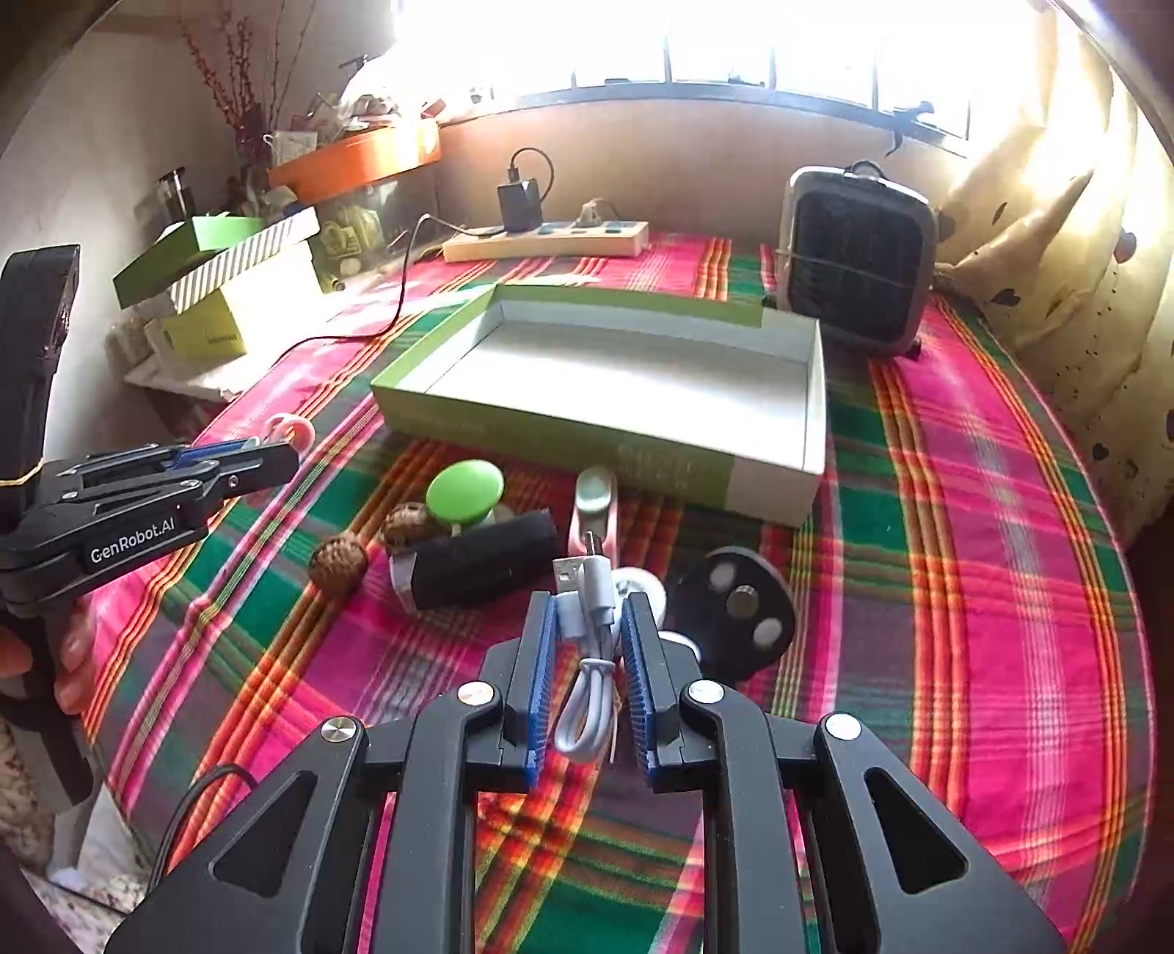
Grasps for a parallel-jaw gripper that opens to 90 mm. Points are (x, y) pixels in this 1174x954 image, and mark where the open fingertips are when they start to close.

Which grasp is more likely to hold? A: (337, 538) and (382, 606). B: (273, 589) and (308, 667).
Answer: A

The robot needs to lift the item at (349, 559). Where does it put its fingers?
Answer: [[307, 615], [383, 534]]

